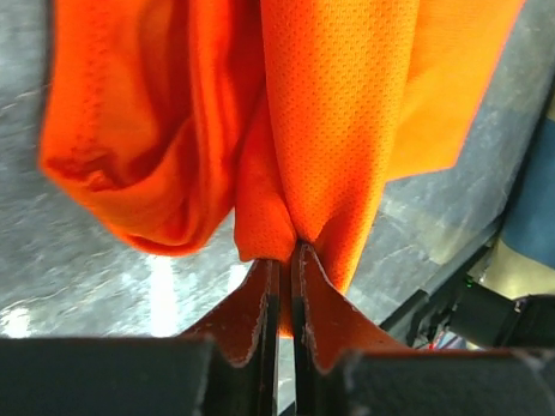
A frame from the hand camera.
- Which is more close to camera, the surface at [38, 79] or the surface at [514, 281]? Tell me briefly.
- The surface at [38, 79], I think.
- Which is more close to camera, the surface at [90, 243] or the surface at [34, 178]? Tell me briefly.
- The surface at [34, 178], I think.
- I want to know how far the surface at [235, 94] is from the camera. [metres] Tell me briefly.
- 0.130 metres.
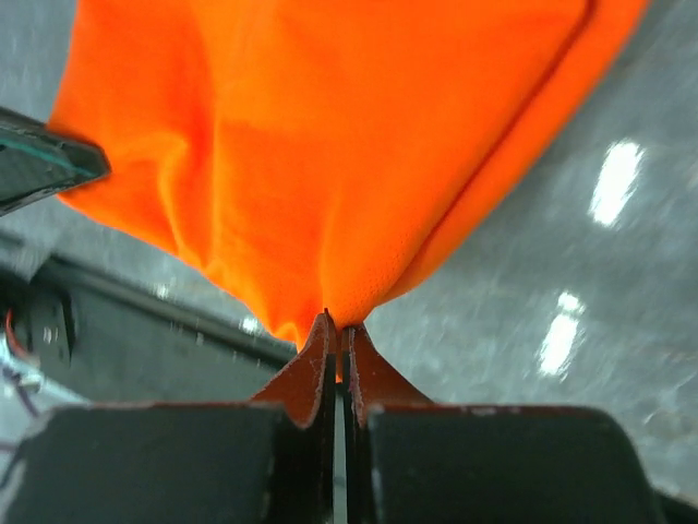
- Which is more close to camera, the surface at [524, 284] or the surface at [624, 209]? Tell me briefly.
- The surface at [624, 209], I think.
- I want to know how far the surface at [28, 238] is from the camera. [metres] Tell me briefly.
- 0.340 metres.
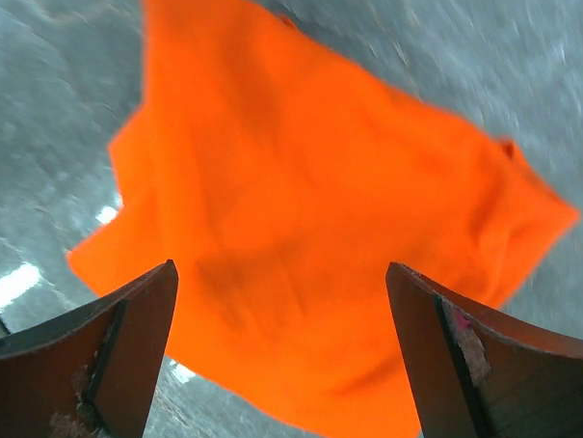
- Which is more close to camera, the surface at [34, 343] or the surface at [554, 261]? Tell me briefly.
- The surface at [34, 343], I think.
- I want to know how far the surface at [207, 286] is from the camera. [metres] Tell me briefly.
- 0.190 metres.
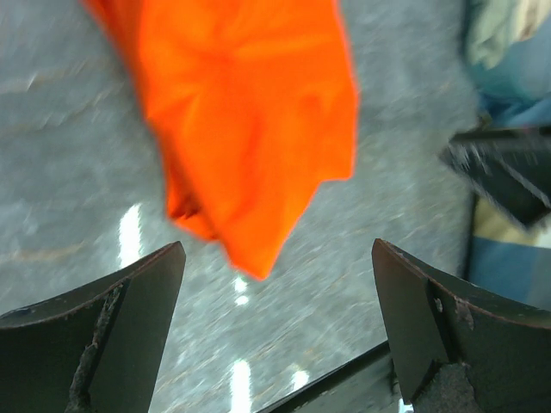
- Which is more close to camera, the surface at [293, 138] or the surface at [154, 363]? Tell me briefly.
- The surface at [154, 363], I think.
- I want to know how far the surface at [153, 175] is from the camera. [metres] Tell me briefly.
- 0.230 metres.
